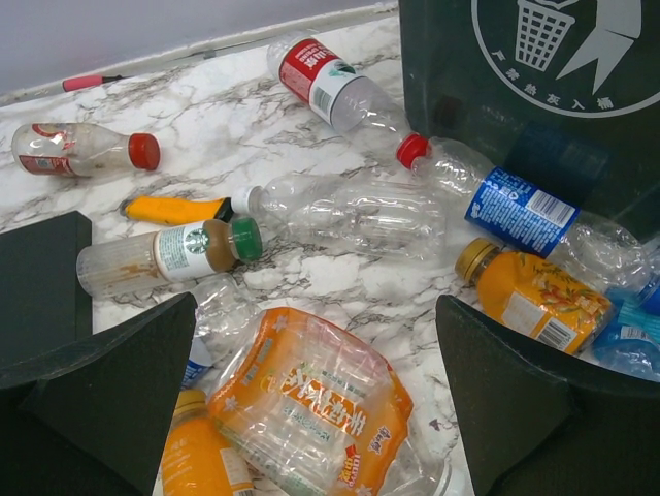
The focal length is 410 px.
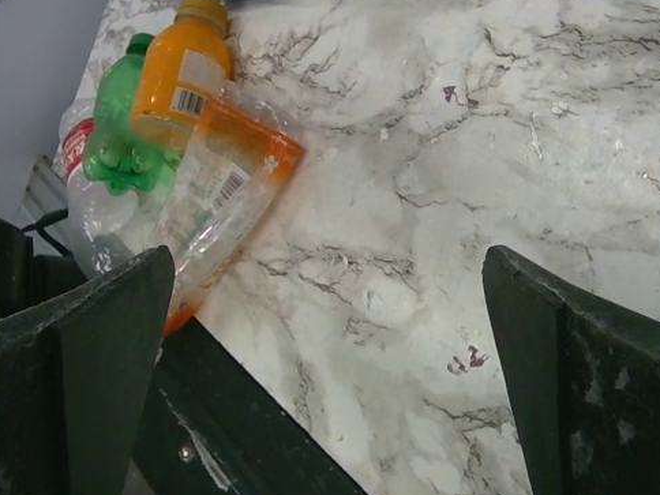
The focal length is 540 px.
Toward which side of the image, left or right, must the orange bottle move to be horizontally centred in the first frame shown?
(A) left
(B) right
(A) left
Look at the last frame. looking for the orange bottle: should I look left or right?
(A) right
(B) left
(B) left
